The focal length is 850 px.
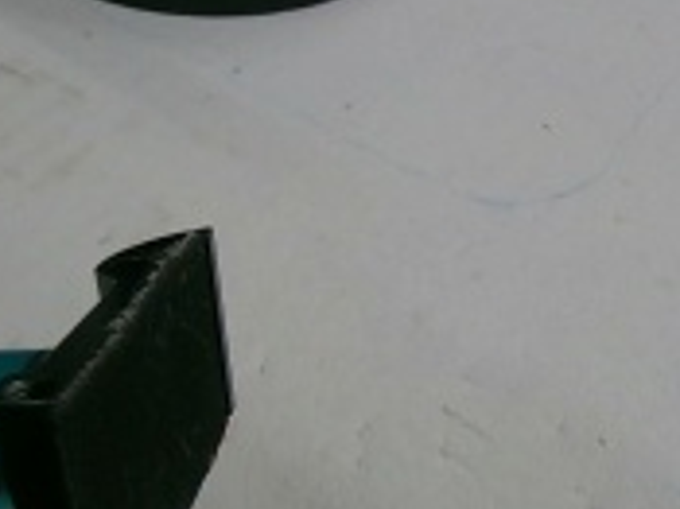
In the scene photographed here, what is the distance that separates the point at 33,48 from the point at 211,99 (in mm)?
60

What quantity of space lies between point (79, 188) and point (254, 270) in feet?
0.18

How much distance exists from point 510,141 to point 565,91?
0.114ft

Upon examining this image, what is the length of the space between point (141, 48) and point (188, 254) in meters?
0.19

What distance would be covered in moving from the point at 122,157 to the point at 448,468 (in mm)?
128

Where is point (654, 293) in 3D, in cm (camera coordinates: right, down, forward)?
(8.2, 1.0, 21.2)

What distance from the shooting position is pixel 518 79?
27.6 cm

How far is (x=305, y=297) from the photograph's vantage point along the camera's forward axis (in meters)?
0.21

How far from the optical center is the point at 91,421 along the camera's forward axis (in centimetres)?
8.0

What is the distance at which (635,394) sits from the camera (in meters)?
0.19

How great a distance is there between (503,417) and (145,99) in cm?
14.5

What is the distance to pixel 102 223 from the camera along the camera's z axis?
22.6cm

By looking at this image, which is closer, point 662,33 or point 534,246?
point 534,246

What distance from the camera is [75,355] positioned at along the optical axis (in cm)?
8.3

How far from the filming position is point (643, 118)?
0.862 feet

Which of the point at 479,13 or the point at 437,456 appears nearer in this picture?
the point at 437,456

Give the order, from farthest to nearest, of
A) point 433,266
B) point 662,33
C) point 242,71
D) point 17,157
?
point 662,33
point 242,71
point 17,157
point 433,266

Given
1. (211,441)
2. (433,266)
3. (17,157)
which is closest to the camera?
(211,441)

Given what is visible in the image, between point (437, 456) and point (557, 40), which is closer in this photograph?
point (437, 456)

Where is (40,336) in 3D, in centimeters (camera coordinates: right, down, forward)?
(-6.7, 1.9, 20.1)

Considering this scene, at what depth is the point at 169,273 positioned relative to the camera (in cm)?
10.0

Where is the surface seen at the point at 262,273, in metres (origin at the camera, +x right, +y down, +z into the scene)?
(-0.019, 0.005, 0.215)

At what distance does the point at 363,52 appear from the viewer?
11.13 inches
